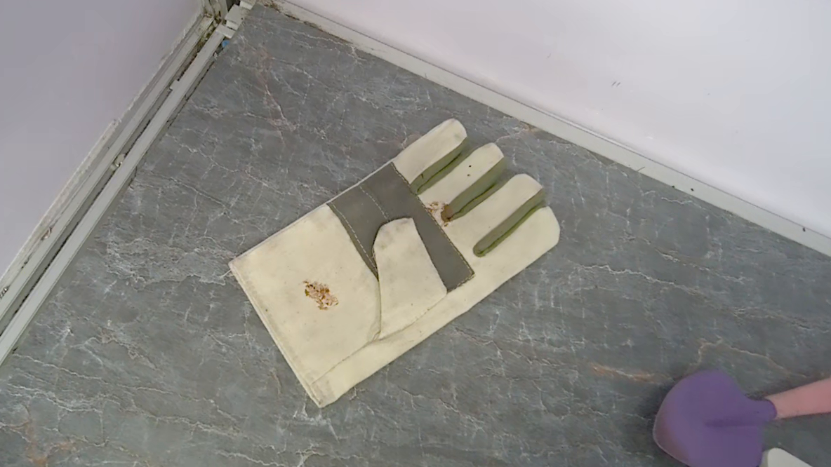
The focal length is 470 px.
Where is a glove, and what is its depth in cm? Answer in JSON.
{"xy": [399, 254], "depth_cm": 38.6}
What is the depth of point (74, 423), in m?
0.33
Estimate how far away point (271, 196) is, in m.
0.40
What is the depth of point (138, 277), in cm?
36.8
